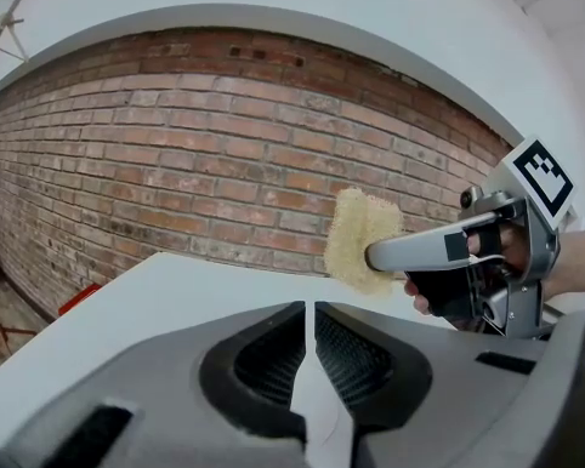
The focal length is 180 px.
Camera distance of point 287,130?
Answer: 45.0cm.
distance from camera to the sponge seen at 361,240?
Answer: The sponge seen at 361,240 sits about 15.0cm away.
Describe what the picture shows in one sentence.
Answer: A gripper's fingers point toward a white surface in front of a red brick wall, while a hand on the right holds another gripper-like device with a black-and-white marker, and a yellowish, porous sponge-like item is at its tip.
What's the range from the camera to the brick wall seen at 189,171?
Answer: 46.6cm from the camera.
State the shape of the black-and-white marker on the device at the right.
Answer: Square
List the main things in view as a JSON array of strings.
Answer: ["brick wall", "white tabletop", "yellowish sponge-like item", "handheld gripper device", "black-and-white square marker", "person's hand", "gripper fingers", "red object"]
